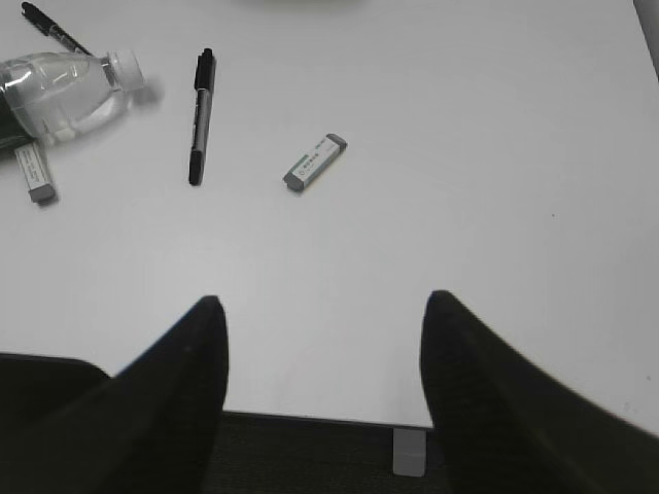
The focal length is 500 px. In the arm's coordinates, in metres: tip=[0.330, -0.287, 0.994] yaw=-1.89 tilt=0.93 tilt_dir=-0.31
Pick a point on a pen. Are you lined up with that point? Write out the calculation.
Pen: at (204, 77)
Going straight down, the gripper lands at: (329, 440)
Gap right in the image ≈ -0.101 m
Gap up in the image ≈ 0.286 m
Image right, in the arm's axes = (cos(yaw), sin(yaw)) = (cos(-1.89), sin(-1.89)) = (-0.314, -0.949)
Image up, in the arm's axes = (-sin(yaw), cos(yaw)) = (0.949, -0.314)
Move = gap right × image right + gap up × image up = -0.101 × (-0.314, -0.949) + 0.286 × (0.949, -0.314) = (0.303, 0.006) m
Goal = tip + move = (0.330, -0.287) + (0.303, 0.006) = (0.633, -0.281) m
Distance to move = √(0.303² + 0.006²) = 0.303 m
Lined up (within 0.02 m)? 0.303 ≥ 0.02, so no
